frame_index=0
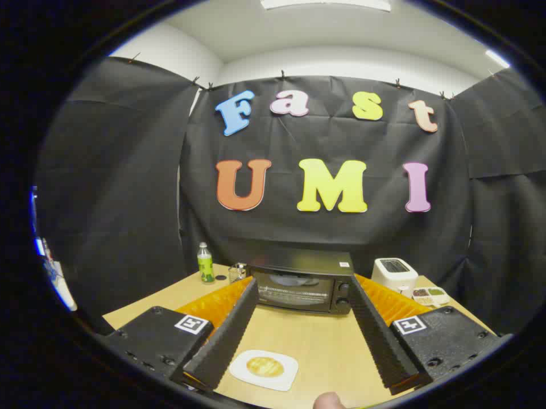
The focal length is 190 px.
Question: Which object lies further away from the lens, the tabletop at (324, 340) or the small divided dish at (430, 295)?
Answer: the small divided dish

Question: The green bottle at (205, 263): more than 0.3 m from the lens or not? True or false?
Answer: true

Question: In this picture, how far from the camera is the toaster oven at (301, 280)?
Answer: ~0.463 m

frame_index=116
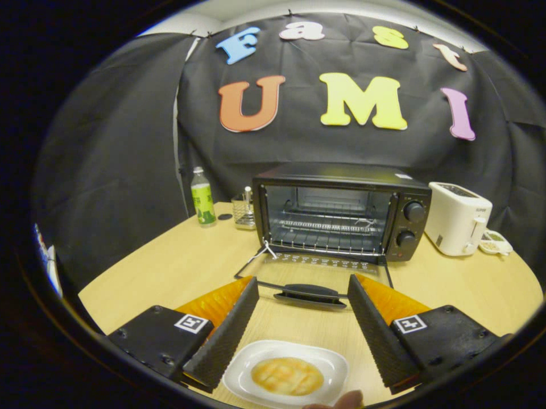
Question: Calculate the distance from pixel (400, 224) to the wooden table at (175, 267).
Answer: ~0.492 m

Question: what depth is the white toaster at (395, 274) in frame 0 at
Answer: ~0.440 m

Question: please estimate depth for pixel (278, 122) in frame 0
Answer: ~0.962 m

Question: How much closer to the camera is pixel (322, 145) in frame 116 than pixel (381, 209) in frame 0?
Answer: 0.158 m

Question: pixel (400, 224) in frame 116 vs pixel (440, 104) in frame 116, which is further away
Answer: pixel (440, 104) in frame 116

